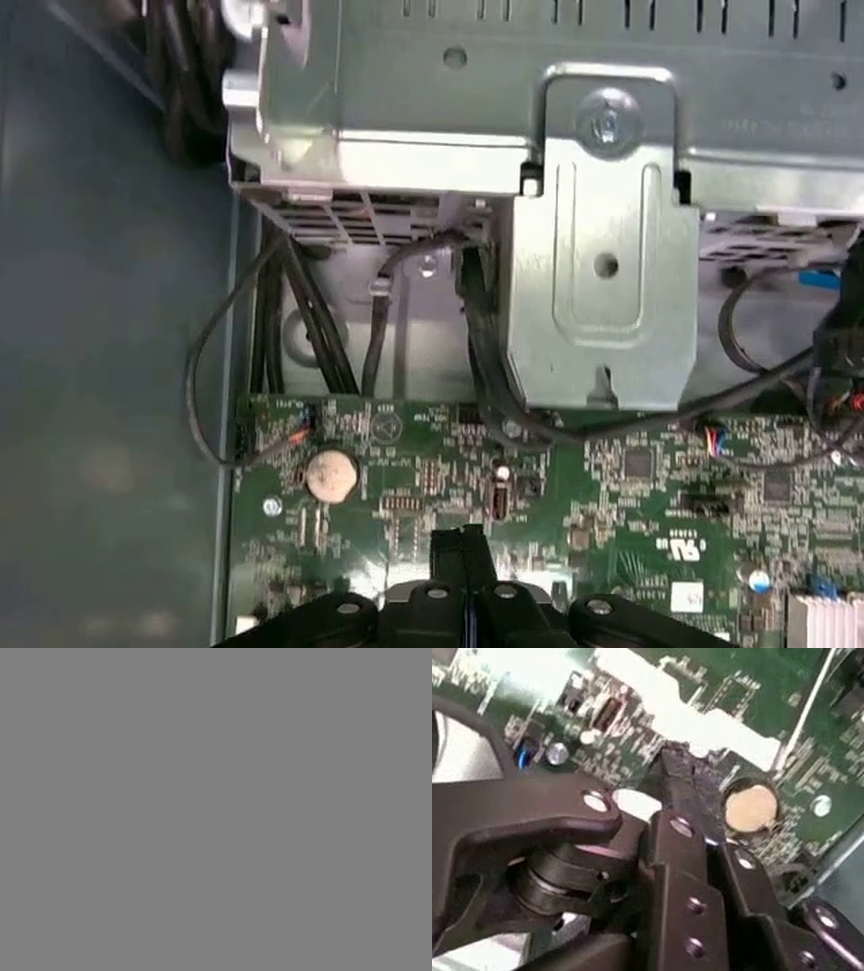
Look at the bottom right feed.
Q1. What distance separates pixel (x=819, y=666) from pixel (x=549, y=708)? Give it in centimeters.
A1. Close to 9.2cm.

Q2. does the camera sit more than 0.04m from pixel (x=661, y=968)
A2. Yes.

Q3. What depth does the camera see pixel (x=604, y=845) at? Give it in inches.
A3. Approximately 4.5in.

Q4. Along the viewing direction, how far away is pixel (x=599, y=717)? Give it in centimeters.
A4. About 19.2cm from the camera.

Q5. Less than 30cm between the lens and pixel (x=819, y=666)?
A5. Yes.

